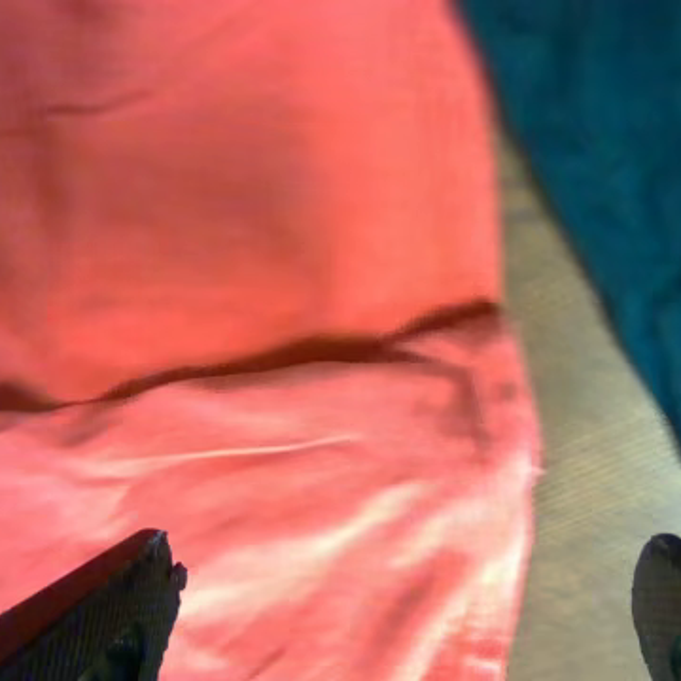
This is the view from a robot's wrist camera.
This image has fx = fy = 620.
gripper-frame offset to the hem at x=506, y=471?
3.3 cm right, then 5.6 cm down, then 9.8 cm forward
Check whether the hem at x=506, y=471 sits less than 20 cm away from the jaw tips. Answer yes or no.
yes
